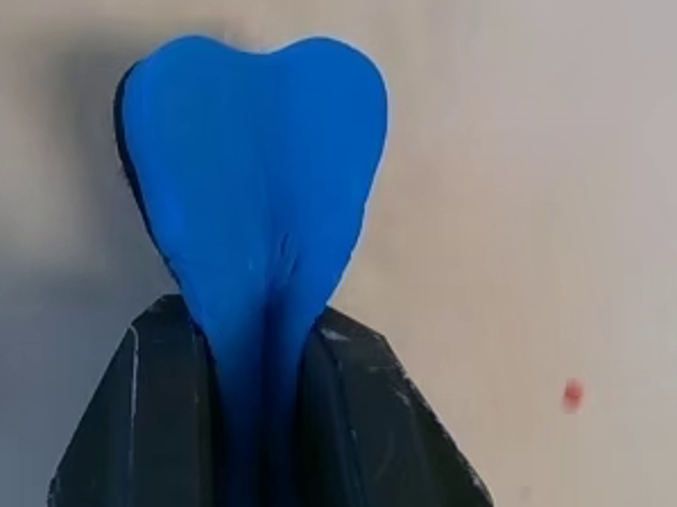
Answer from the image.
Input: what depth is the eraser at pixel (259,213) at
Answer in centimeters. Leave out the unit.
Output: 11.1
Input: what depth is the surface at (530,71) at
Answer in centimeters. Leave out the unit.
Output: 15.2
Input: what depth is the surface at (637,46) at
Answer in centimeters. Leave out the unit.
Output: 15.7
